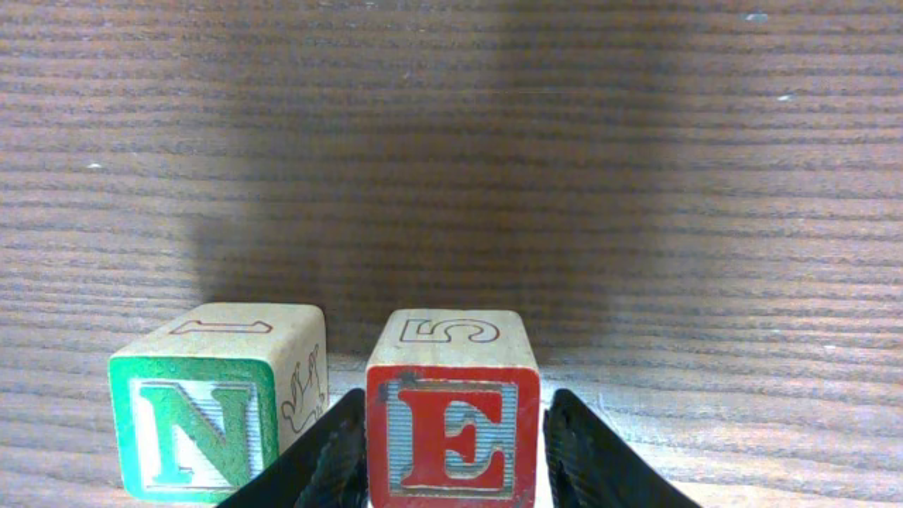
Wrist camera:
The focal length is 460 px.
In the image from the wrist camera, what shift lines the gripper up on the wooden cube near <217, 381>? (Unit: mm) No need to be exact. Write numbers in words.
left by forty millimetres and up by eighteen millimetres

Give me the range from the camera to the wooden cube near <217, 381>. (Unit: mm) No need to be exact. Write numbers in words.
seventy-nine millimetres

